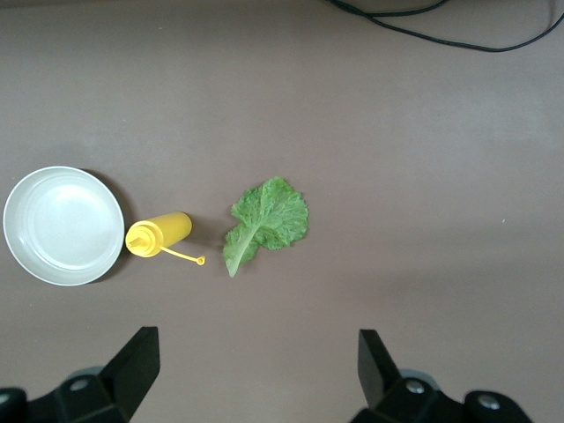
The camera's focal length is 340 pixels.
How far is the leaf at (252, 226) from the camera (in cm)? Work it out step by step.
True span ≈ 14.4 cm
Edges: (225, 241), (302, 199)
Span in pixels = √((302 - 225)² + (241 - 199)²) = 88 px
Depth = focal length × true span / span in pixels = 340 × 14.4 / 88 = 55.6 cm
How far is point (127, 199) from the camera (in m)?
0.571
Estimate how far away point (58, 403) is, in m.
0.098
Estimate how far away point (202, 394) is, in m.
0.609
